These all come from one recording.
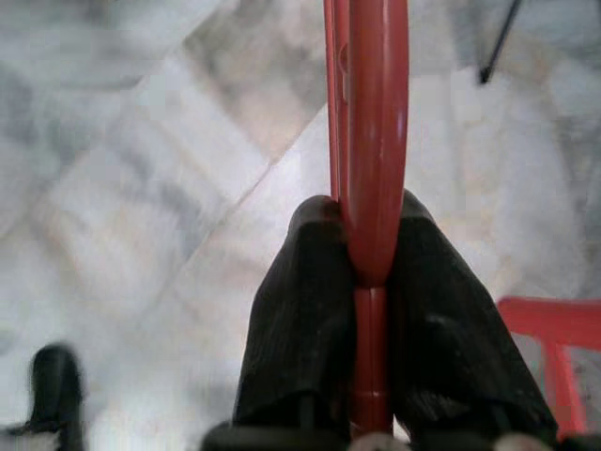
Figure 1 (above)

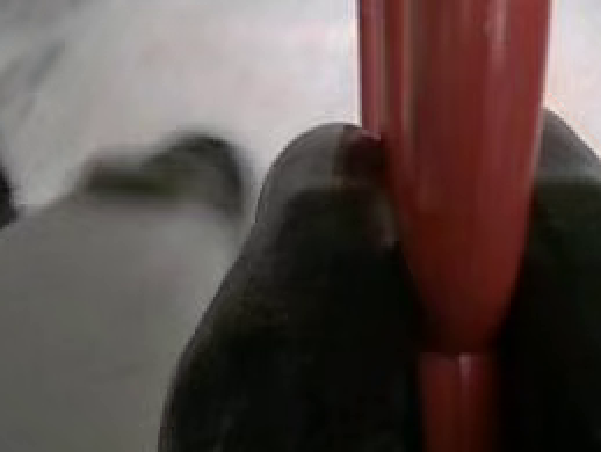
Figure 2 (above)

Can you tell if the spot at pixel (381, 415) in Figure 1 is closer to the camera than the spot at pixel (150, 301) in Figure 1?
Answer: yes
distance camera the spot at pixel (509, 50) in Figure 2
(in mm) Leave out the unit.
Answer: 59
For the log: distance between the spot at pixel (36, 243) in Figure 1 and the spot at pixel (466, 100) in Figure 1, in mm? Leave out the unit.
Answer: 895
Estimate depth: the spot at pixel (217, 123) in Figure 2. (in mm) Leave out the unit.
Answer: 614
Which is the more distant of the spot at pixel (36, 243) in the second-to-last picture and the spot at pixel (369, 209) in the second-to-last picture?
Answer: spot at pixel (36, 243) in the second-to-last picture
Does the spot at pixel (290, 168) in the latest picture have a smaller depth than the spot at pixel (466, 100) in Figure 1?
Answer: yes
